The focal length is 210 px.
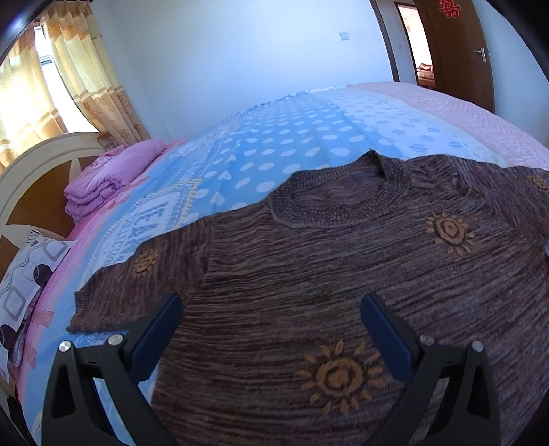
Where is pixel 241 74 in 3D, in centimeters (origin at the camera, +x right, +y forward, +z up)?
(-30.5, 167.5, 144.8)

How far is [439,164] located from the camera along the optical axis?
203 mm

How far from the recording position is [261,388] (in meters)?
0.113

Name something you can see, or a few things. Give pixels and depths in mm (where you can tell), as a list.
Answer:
- folded pink quilt [113,177]: 709 mm
- headboard [36,184]
- ribbed collar [332,201]: 233 mm
- brown knitted sweater [311,281]: 170 mm
- patterned pillow [26,285]

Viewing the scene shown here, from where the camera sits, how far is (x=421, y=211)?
17.2cm

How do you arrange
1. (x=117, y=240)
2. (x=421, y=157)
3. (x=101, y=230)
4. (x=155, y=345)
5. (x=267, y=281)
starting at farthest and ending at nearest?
(x=101, y=230) → (x=117, y=240) → (x=421, y=157) → (x=267, y=281) → (x=155, y=345)

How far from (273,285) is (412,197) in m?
0.168

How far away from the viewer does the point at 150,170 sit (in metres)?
0.781

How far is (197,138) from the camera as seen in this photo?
0.941 meters

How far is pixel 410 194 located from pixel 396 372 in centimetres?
18.7

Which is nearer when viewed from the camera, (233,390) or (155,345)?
(155,345)

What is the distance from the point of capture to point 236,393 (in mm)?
113

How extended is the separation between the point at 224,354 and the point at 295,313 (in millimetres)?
66

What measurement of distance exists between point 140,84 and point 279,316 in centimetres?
249.0

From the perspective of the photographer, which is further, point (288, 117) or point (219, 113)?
point (219, 113)

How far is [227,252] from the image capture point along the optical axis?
0.227 m

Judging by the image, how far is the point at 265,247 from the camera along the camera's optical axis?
0.216 meters

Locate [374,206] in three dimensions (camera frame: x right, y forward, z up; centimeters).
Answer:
(10.4, 20.3, 1.8)
